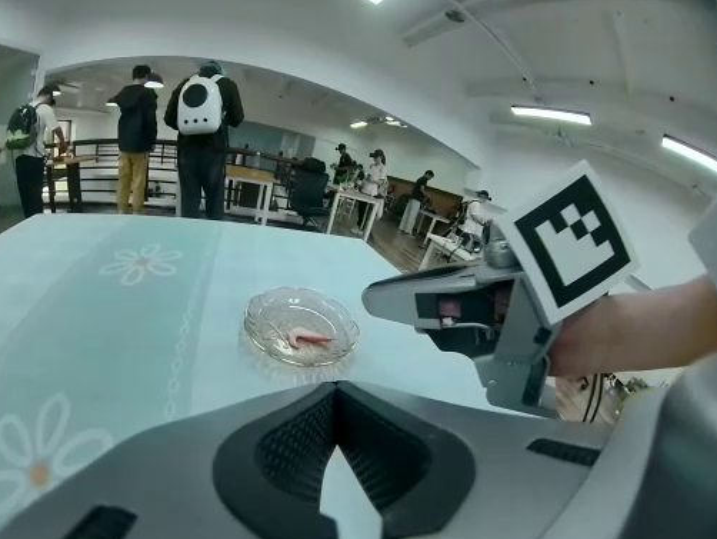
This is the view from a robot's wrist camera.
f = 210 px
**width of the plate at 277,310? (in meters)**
0.158 meters

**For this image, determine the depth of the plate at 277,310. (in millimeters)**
309 millimeters

